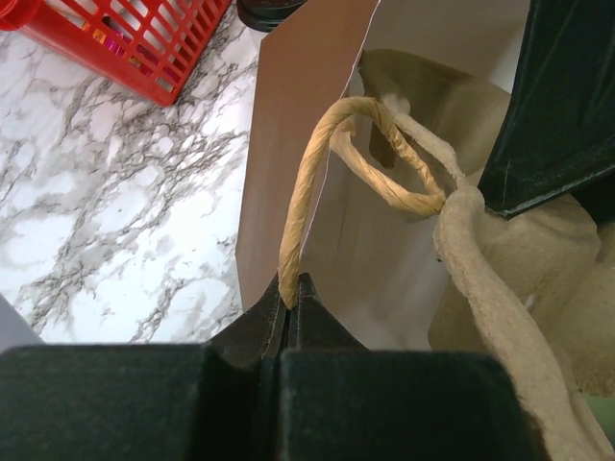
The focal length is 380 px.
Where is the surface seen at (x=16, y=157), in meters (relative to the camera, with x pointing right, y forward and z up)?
(-0.404, 0.512, 0.106)

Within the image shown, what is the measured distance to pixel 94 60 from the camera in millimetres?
334

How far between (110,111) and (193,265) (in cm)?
23.9

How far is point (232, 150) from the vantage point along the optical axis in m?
0.46

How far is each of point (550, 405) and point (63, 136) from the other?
1.965ft

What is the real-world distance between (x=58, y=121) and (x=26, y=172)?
82mm

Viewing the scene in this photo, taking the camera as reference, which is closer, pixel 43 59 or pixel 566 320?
pixel 566 320

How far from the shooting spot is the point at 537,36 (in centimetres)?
9.7

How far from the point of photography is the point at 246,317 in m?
0.10

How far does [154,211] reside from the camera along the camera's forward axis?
46.8 centimetres

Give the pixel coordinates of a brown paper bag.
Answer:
(288, 125)

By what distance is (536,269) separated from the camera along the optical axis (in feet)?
0.36

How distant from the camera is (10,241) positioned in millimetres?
500

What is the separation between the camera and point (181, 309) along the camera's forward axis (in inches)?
17.71

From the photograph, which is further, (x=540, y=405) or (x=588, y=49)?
(x=588, y=49)

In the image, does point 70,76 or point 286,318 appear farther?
point 70,76

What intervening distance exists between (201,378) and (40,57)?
66.4cm

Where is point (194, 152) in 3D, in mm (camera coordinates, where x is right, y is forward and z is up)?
(-144, 467, 103)
